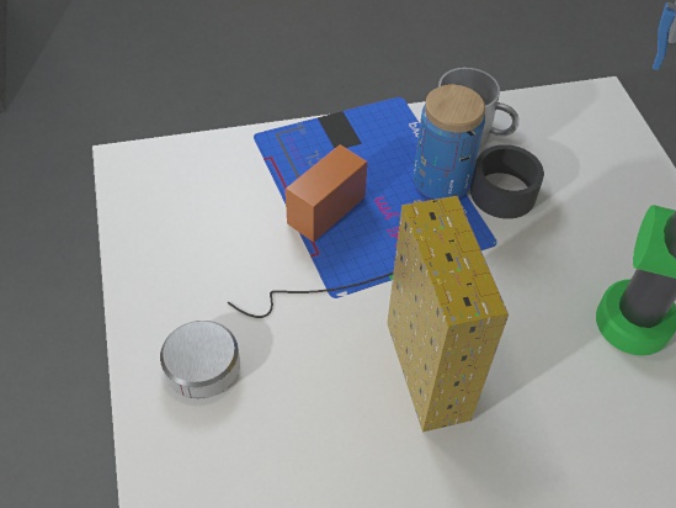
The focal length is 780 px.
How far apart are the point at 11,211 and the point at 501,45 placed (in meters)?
1.49

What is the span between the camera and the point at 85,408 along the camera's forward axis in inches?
65.69

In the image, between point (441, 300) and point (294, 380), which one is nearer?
point (441, 300)

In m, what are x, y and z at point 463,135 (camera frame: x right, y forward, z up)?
(0.154, 0.959, 0.146)

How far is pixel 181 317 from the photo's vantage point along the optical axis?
94.0 centimetres

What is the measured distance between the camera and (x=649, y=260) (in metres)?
0.80

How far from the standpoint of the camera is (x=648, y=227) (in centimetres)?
81.4

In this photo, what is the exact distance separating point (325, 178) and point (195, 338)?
259 mm

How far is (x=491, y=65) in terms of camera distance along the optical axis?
237.5cm

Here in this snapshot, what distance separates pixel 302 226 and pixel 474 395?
32.7 centimetres

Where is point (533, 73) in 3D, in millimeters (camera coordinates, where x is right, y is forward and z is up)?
(594, 2359, 548)

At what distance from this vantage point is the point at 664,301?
0.85 m

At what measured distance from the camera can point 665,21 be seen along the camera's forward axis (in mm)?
1021

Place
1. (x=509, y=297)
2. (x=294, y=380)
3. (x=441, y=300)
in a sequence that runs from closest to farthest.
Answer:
(x=441, y=300)
(x=294, y=380)
(x=509, y=297)

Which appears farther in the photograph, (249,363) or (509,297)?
(509,297)

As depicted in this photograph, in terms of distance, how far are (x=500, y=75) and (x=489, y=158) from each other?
1380 mm

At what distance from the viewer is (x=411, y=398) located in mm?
876
